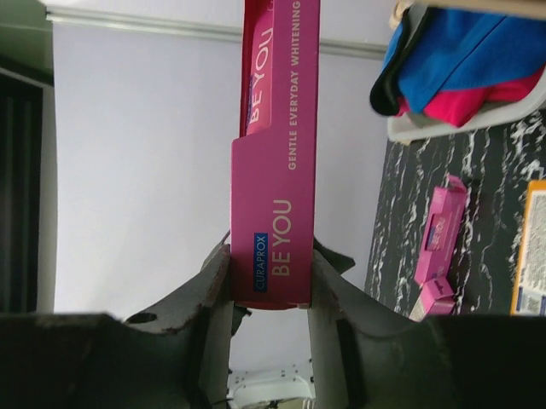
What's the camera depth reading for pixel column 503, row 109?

26.6 centimetres

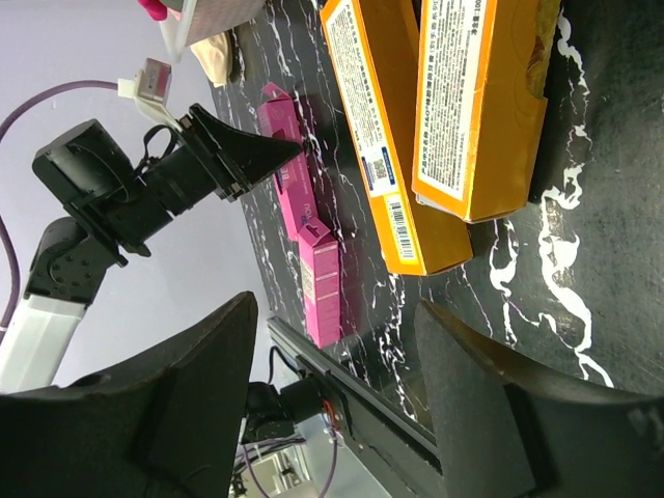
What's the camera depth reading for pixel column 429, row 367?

12.3 centimetres

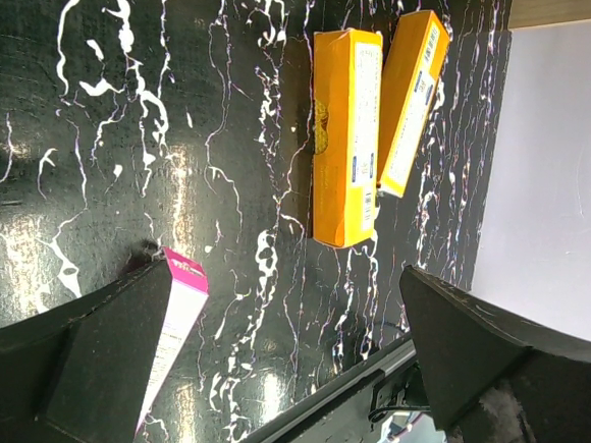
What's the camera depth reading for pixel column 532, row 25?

64.7 centimetres

